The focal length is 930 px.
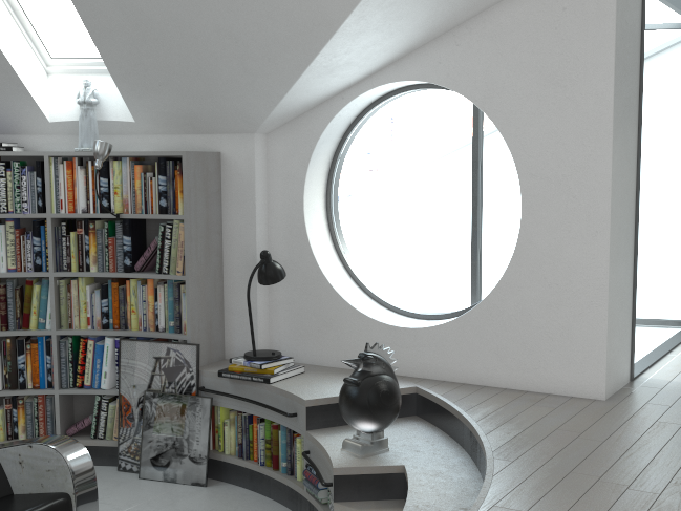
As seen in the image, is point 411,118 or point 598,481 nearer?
point 598,481

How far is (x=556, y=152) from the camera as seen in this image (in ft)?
16.5

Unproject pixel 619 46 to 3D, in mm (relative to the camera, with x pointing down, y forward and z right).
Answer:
(-1107, 4877, 1479)

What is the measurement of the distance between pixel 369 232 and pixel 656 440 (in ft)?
72.4

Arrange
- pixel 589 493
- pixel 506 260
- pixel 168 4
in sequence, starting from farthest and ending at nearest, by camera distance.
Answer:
pixel 506 260, pixel 168 4, pixel 589 493

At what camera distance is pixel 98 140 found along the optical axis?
6.12 metres

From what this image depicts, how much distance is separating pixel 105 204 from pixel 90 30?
1.16 m

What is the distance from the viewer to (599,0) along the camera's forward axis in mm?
4829

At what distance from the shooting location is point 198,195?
19.4 ft

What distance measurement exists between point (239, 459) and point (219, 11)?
2.66m

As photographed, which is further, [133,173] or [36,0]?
[36,0]

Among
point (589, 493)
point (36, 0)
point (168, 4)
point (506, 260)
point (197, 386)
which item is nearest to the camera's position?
point (589, 493)

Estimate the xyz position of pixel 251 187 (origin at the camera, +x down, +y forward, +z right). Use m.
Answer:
(-0.43, 5.98, -0.56)

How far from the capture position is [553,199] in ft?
16.6

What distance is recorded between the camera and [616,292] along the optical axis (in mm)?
5071

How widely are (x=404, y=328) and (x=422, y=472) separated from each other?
1.37 meters

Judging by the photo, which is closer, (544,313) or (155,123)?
(544,313)

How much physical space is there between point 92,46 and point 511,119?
15.8 meters

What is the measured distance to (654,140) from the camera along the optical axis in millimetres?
28065

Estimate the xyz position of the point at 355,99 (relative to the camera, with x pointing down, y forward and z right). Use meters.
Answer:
(-0.95, 5.68, 0.09)

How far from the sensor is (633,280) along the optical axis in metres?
5.37

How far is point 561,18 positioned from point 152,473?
12.0ft

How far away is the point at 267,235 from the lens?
6082 mm
